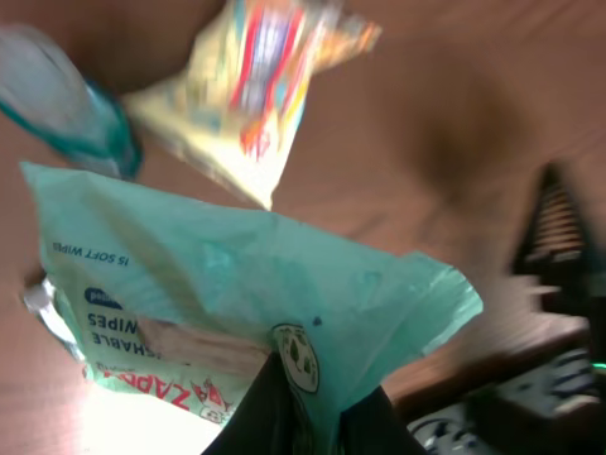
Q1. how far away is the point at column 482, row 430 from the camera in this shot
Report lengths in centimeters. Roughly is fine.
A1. 42 cm

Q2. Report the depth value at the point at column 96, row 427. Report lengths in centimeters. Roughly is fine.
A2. 33 cm

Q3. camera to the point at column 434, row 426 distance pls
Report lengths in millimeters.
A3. 425 mm

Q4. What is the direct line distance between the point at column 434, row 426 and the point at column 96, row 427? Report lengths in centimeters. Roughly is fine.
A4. 32 cm

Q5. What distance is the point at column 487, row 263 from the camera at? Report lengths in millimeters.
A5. 464 mm

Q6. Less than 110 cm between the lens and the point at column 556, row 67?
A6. yes

